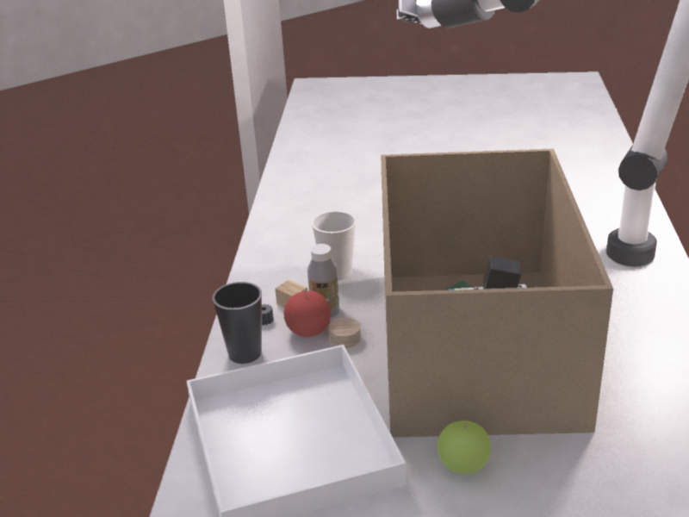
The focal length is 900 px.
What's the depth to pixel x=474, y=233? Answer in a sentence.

As far as I can tell, pixel x=474, y=233 is 1.42 m from the camera.

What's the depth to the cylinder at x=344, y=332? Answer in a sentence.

As far as I can tell, the cylinder at x=344, y=332 is 1.31 m from the camera.

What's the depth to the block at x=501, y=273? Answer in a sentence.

As far as I can tell, the block at x=501, y=273 is 1.12 m from the camera.

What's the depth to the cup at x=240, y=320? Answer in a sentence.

As far as I can tell, the cup at x=240, y=320 is 1.24 m from the camera.

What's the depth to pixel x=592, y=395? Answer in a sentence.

As far as I can tell, pixel x=592, y=395 is 1.11 m from the camera.

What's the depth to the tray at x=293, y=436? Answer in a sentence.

As far as I can tell, the tray at x=293, y=436 is 1.16 m from the camera.

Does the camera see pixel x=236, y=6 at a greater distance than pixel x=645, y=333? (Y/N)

Y.

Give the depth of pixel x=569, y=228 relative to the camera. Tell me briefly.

The scene depth at pixel x=569, y=228 is 1.22 m.

